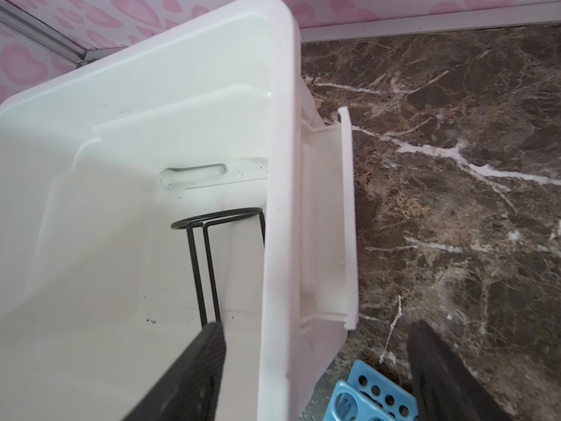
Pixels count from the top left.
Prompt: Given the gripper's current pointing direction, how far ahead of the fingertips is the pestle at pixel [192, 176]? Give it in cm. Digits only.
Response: 27.4

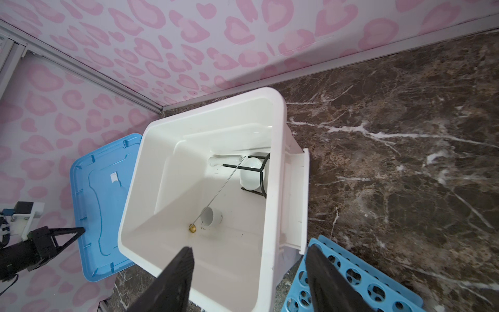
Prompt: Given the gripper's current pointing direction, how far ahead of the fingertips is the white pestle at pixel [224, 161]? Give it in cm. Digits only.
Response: 33.2

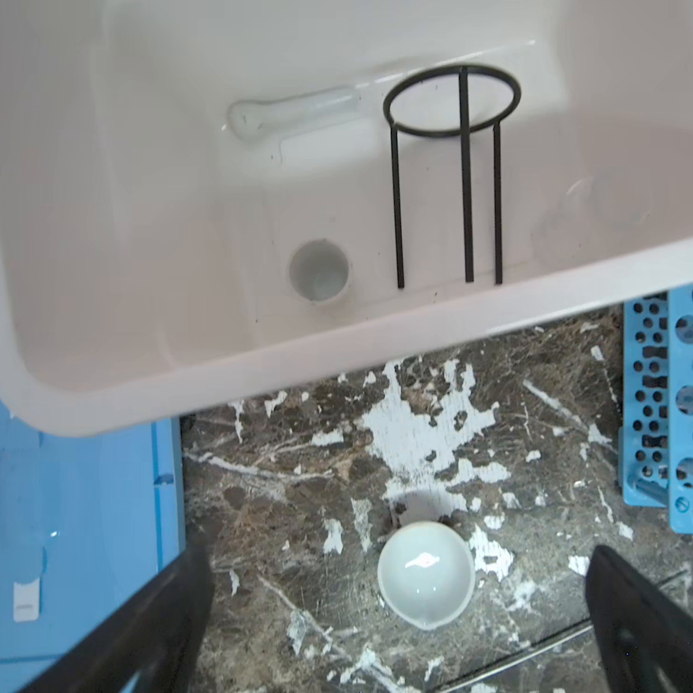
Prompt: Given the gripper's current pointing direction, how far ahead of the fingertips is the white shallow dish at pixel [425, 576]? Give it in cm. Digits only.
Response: 11.2

